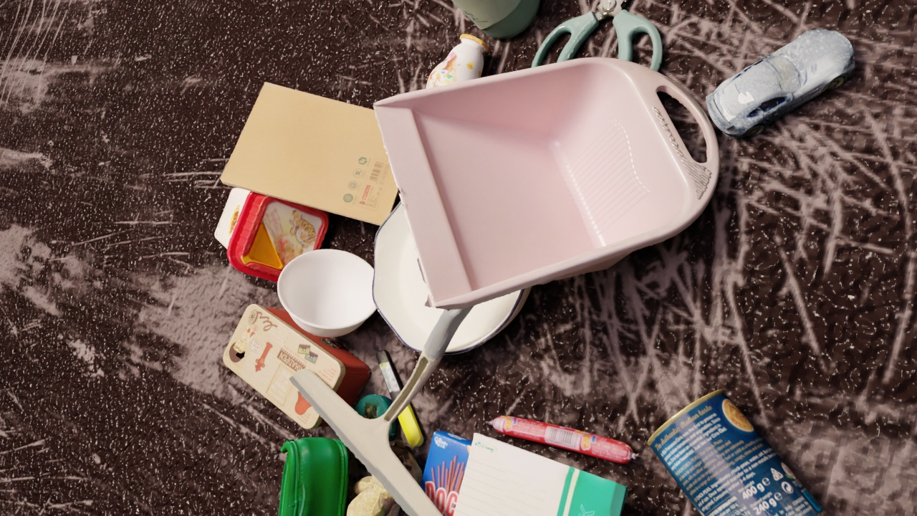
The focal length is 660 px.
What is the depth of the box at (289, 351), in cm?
79.1
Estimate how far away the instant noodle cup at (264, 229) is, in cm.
85.6
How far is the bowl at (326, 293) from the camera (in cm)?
77.7
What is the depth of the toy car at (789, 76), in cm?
57.2
